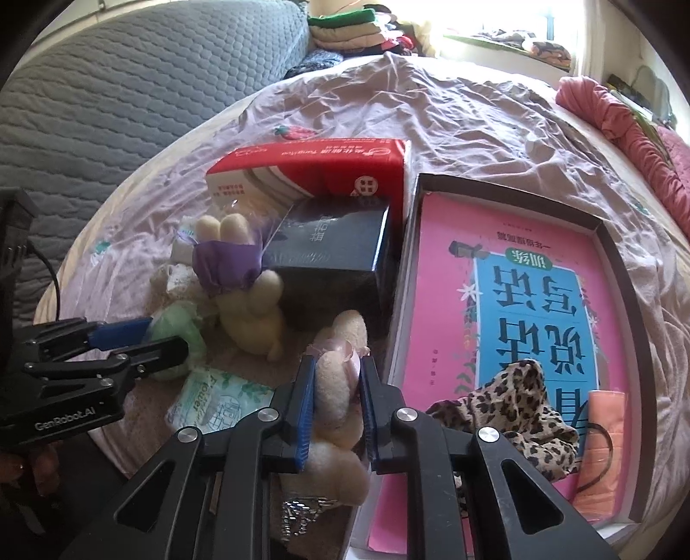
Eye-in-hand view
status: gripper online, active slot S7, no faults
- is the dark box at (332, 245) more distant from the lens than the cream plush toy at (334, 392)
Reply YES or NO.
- YES.
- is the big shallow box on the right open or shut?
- it's open, with things lying inside it.
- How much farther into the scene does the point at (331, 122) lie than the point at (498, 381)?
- About 291mm.
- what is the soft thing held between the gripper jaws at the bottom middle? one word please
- toy
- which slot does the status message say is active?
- the active slot is S7.
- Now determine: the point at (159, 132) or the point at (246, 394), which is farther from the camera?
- The point at (159, 132).
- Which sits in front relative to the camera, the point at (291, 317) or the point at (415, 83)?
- The point at (291, 317).
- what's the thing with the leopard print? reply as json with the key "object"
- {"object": "piece of cloth"}
